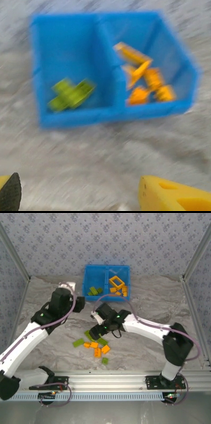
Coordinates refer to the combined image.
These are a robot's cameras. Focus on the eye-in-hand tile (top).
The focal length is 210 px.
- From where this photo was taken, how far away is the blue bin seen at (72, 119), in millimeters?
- 388 millimeters
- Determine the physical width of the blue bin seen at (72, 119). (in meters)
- 0.303 meters
